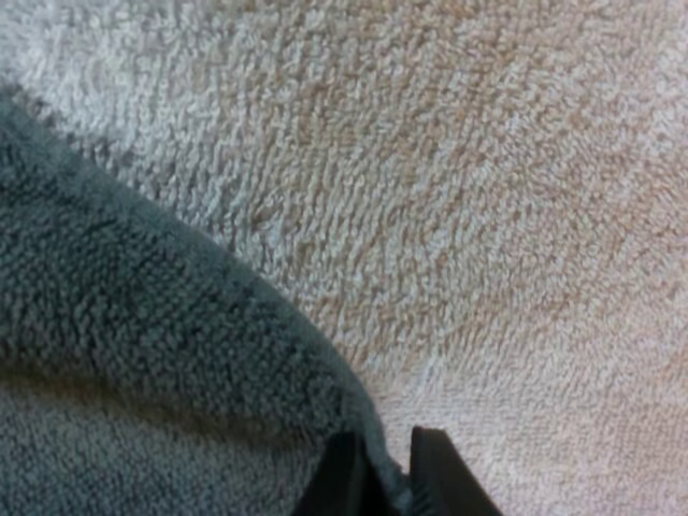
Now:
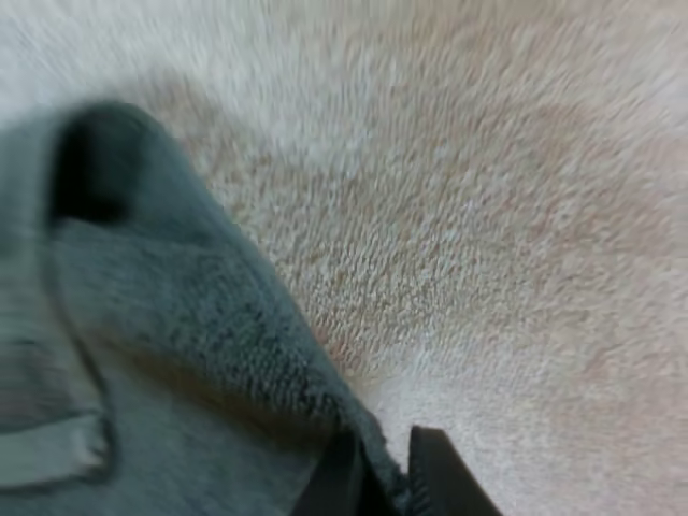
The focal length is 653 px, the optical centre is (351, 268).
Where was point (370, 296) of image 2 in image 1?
[352, 279]
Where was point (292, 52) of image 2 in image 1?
out of view
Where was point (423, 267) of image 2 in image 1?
[436, 228]
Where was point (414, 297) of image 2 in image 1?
[422, 276]
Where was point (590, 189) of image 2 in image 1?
out of view
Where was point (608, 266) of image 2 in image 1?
out of view
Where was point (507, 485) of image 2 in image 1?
out of view
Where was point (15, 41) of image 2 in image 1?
out of view
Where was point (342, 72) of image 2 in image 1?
out of view
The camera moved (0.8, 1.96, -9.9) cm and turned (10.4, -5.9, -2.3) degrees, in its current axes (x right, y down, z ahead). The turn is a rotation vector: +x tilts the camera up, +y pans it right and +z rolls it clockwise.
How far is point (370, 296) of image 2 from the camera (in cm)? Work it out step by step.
Match in image 1: (352, 279)
Lens distortion: small
Corrected for the turn = (352, 279) rotated by (-10.4, 5.9, 2.3) degrees = (417, 401)
Shift in y = 401 - 296 = 105 px
Pixels from centre = 401 - 268 = 133 px
Depth = (focal length * move down - pixels from centre * move ahead) / shift = (653 * 1.96 - 133 * (-9.9)) / 105 = (1279.88 - (-1316.7)) / 105 = 2596.58 / 105 = 24.7 cm
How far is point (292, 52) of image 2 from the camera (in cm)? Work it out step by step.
Match in image 1: out of view, so can't triangulate
Depth ≈ 24.2 cm
